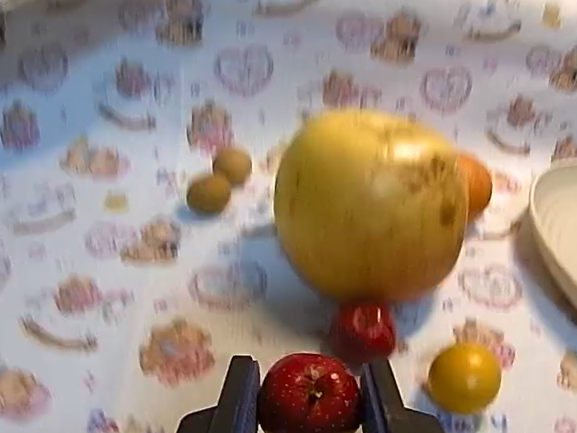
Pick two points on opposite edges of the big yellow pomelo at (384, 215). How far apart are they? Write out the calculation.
Physical span ≈ 8.4 cm
Opposite edges: (280, 161), (459, 255)
Span in pixels = √((459 - 280)² + (255 - 161)²) = 202 px
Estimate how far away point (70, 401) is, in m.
0.167
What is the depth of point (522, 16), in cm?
27.0
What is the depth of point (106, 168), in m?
0.291
